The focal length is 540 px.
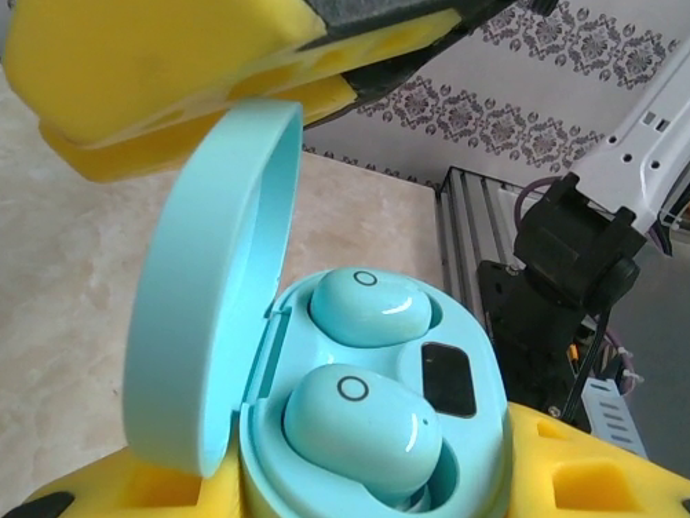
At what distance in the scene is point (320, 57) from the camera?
72 millimetres

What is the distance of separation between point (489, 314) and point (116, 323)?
0.306m

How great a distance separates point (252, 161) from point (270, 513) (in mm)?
42

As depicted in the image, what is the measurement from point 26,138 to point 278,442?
563 mm

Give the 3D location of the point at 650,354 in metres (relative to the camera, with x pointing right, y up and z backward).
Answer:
(0.299, -0.094, -0.515)

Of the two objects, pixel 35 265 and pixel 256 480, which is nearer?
pixel 256 480

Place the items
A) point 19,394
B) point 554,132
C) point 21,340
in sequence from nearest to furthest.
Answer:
point 19,394 < point 21,340 < point 554,132

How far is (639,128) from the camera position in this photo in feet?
1.178

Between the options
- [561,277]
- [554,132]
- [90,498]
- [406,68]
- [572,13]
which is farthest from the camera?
[554,132]

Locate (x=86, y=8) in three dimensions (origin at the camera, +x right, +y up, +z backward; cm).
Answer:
(-3.1, 3.0, -6.4)

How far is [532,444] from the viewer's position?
7.4 centimetres

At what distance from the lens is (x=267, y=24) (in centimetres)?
6.0

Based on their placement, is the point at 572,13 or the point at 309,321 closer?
the point at 309,321

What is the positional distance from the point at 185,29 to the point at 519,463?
0.220ft

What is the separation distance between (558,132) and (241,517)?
0.708m

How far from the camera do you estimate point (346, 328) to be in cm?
8.9

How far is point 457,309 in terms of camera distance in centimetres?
10.2

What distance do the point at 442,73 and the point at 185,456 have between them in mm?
658

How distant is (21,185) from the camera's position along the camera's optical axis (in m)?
0.471

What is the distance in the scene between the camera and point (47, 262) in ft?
1.345

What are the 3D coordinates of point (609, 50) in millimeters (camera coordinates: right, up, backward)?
(316, 249, -620)

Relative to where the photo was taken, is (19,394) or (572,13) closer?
(19,394)

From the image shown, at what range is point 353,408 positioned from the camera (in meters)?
0.068
